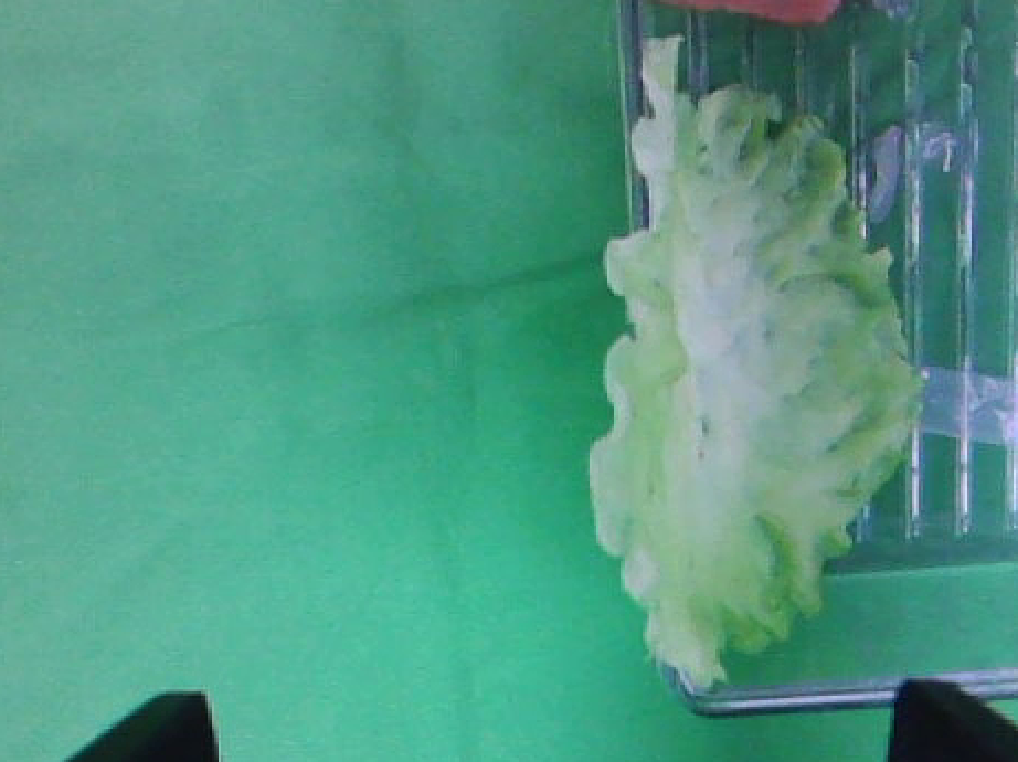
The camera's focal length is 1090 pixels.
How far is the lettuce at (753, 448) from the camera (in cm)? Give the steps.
Actual span: about 11.0 cm
Edges: (737, 647), (781, 114)
Apparent span = sqrt((781 - 737)^2 + (647 - 114)^2) = 535 px
Distance = focal length * actual span / apparent span = 1090 * 11.0 / 535 = 22.4 cm
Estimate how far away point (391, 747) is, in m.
0.270
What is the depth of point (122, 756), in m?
0.099
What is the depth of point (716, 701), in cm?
21.0
